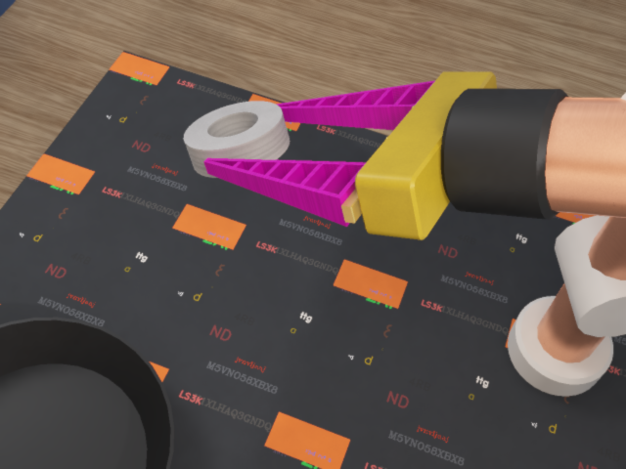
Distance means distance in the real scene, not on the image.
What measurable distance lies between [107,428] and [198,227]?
0.767 ft

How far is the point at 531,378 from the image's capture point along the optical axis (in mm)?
742

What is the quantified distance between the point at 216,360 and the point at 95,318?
0.128m

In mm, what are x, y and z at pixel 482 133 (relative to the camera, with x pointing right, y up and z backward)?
(80, 47, -367)

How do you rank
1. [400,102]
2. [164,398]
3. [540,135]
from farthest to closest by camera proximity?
[164,398] > [400,102] > [540,135]

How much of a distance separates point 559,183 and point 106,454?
0.490 meters

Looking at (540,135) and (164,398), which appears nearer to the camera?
(540,135)

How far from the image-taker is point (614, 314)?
24.72 inches

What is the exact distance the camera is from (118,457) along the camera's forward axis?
684 millimetres

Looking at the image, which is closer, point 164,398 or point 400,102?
point 400,102

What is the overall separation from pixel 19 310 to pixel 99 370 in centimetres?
11.0

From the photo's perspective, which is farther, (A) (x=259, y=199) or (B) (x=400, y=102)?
(A) (x=259, y=199)

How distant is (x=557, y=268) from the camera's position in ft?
2.732

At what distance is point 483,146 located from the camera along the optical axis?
1.201 ft

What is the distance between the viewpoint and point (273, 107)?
0.481m

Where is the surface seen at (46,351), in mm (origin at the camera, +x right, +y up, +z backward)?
(-246, -108, -723)

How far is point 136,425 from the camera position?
70.1 centimetres

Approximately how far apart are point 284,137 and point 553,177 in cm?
17.3

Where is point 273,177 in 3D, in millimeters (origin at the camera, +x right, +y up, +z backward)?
(-21, 30, -413)

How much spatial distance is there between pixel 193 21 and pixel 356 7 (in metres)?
0.425

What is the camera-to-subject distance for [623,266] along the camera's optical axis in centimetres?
60.1

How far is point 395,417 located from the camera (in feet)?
2.380

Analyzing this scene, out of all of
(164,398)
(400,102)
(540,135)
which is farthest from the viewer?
(164,398)
